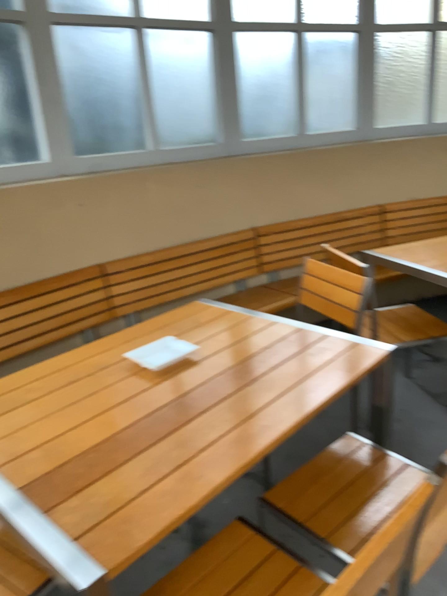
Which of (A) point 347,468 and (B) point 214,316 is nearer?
(A) point 347,468

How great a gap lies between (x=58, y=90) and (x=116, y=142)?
1.35ft

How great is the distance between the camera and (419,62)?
3719 millimetres

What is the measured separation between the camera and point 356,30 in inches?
138

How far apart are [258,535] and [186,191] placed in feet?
6.72

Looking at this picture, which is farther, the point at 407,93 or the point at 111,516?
the point at 407,93

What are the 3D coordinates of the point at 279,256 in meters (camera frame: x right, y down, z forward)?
(0.39, -0.24, 3.46)

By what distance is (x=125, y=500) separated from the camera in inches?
40.8

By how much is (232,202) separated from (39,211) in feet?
4.15

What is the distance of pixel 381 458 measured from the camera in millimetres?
1538

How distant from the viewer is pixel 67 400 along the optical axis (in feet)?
4.71

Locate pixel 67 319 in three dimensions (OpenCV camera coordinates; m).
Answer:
(-0.79, 0.14, 2.56)

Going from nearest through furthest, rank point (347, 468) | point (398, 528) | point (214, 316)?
point (398, 528)
point (347, 468)
point (214, 316)

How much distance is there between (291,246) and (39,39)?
6.43ft

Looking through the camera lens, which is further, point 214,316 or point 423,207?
point 423,207

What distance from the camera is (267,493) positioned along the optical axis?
4.87ft

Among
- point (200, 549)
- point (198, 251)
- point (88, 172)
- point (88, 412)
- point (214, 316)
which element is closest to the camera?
point (200, 549)

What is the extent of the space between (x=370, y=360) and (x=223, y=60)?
7.45 ft

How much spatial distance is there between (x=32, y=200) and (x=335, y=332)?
1.58 meters

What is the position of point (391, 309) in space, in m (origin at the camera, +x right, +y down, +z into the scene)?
(0.90, 0.10, 2.67)

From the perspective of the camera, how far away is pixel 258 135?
338 cm

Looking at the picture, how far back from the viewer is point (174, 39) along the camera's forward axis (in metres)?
2.95

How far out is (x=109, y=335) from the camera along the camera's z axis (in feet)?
6.24
